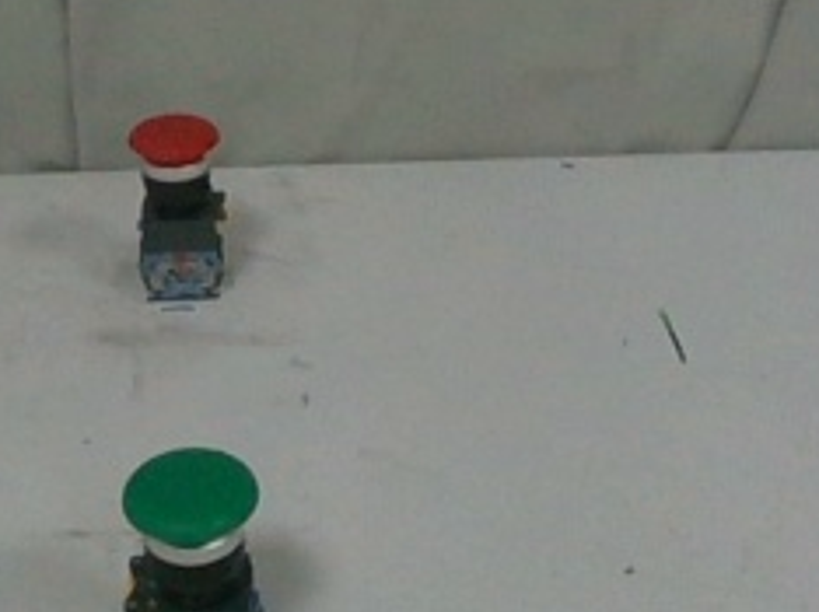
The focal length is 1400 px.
Query: Would the red-capped button seen at (x=173, y=145) have to move rightward in the picture to reach its centre?
Result: Yes
Query: If the robot shifts sideways to the camera's left, does it go toward or away from the red-capped button seen at (x=173, y=145)?
Result: Toward
Query: Would the lens need a shorter focus distance for the red-capped button seen at (x=173, y=145) than for the green-capped button seen at (x=190, y=498)?
Result: No
